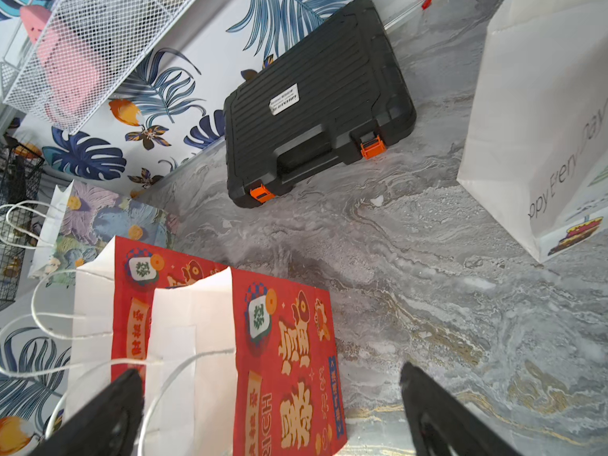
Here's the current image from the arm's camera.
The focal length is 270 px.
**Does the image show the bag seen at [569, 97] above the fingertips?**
Yes.

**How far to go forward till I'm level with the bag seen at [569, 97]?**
Still 158 mm.

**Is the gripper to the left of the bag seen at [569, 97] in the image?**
yes

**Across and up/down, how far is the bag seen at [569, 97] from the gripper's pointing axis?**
Go 218 mm right and 83 mm up.

